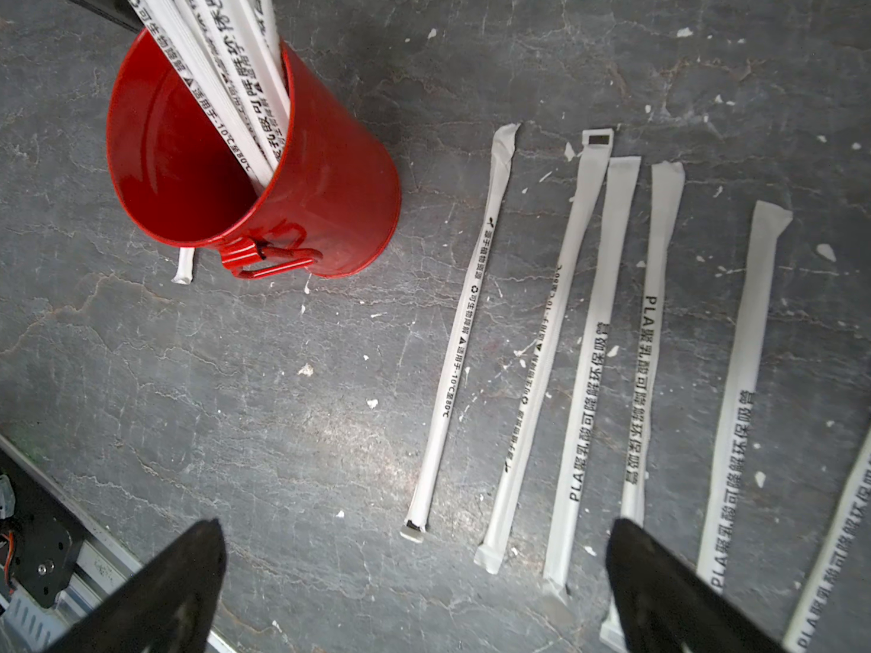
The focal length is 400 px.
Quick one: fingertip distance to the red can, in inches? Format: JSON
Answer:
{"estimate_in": 5.2}
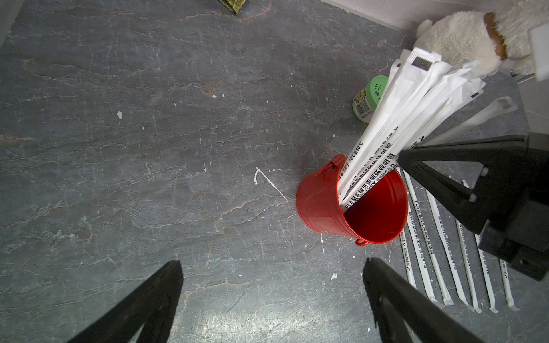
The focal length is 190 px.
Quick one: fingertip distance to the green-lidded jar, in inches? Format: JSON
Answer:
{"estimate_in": 13.0}
